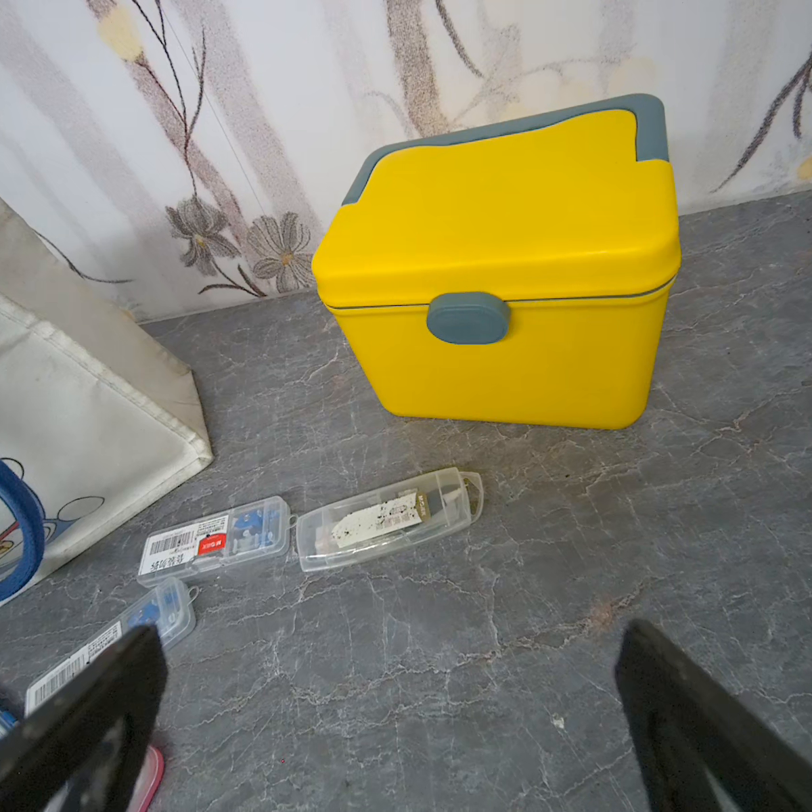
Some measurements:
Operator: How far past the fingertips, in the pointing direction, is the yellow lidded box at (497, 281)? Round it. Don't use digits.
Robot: eighteen centimetres
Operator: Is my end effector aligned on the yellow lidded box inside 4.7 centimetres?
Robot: no
